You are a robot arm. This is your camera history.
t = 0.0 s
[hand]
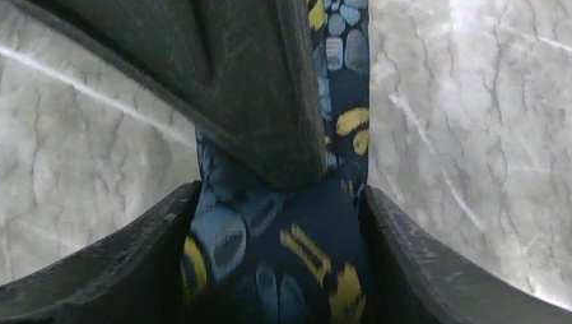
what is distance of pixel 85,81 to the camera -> 172 millimeters
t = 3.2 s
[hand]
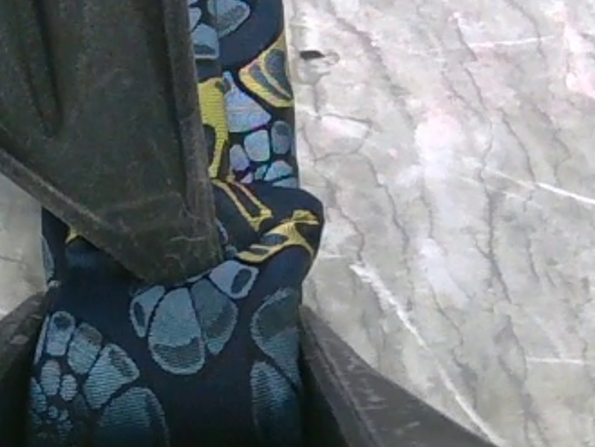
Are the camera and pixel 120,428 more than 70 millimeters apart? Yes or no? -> yes
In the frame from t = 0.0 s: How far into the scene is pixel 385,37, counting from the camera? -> 169 millimeters
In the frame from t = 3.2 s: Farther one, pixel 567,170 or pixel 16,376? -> pixel 567,170
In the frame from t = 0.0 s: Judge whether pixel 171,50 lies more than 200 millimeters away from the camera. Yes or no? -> no
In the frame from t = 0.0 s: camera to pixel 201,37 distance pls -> 102 millimeters
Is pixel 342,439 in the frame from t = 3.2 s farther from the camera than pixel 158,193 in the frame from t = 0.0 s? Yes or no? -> no
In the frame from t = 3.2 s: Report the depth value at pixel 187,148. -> 110 millimeters
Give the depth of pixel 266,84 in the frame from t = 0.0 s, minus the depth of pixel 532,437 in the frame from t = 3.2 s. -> -54 millimeters
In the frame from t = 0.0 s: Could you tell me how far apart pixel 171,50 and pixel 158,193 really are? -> 66 millimeters
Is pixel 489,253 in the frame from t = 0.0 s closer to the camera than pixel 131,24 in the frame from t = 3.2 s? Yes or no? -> no
